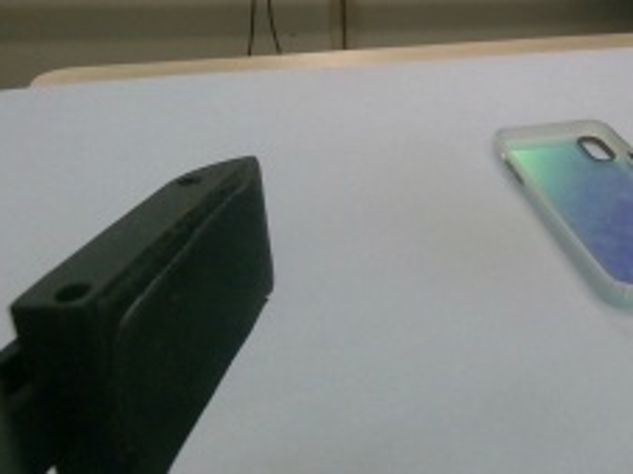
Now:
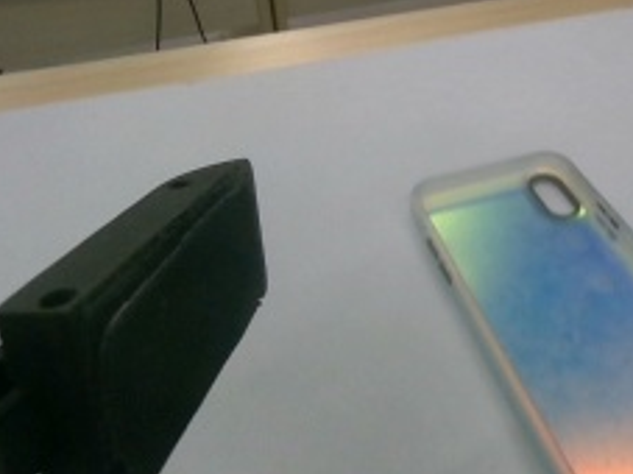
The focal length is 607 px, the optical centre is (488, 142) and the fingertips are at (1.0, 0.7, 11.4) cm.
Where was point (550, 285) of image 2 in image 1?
[591, 194]
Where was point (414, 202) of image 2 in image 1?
[496, 139]
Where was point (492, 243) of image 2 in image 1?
[550, 169]
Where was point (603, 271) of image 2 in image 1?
[629, 191]
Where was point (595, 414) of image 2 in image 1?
[618, 256]
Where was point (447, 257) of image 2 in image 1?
[520, 169]
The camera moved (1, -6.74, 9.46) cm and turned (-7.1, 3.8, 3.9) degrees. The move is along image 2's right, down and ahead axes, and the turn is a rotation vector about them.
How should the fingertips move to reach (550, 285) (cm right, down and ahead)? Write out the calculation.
In image 1: (591, 194)
Lens distortion: small
Without the rotation = (591, 194) rotated by (7.1, -3.8, -3.9) degrees = (550, 113)
Disparity in y = 113 - 285 = -172 px
Pixels from centre = 113 - 142 = -29 px
Depth = (focal length * move down - pixels from centre * move ahead) / disparity = (607 * (-6.74) - (-29) * 9.46) / (-172) = (-4091.18 - (-274.34)) / (-172) = -3816.84 / (-172) = 22.2 cm
Right of the camera = (x - centre x) * depth / focal length = (550 - 488) * 22.2 / 607 = 2.3 cm
Down from the camera = (y - centre y) * depth / focal length = (285 - 142) * 22.2 / 607 = 5.2 cm
Offset = (right, down, depth) - fingertips = (2.3, 5.2, 22.2) - (1.0, 0.7, 11.4) = (1.3, 4.5, 10.8) cm
Would closing now pinch that exact spot? no
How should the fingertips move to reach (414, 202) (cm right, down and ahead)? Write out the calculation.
In image 1: (496, 139)
Lens distortion: small
Without the rotation = (496, 139) rotated by (7.1, -3.8, -3.9) degrees = (453, 64)
Disparity in y = 64 - 202 = -138 px
Pixels from centre = 64 - 142 = -78 px
Depth = (focal length * move down - pixels from centre * move ahead) / disparity = (607 * (-6.74) - (-78) * 9.46) / (-138) = (-4091.18 - (-737.88)) / (-138) = -3353.3 / (-138) = 24.3 cm
Right of the camera = (x - centre x) * depth / focal length = (414 - 488) * 24.3 / 607 = -3.0 cm
Down from the camera = (y - centre y) * depth / focal length = (202 - 142) * 24.3 / 607 = 2.4 cm
Offset = (right, down, depth) - fingertips = (-3.0, 2.4, 24.3) - (1.0, 0.7, 11.4) = (-4.0, 1.7, 12.9) cm
Would closing now pinch that exact spot? no
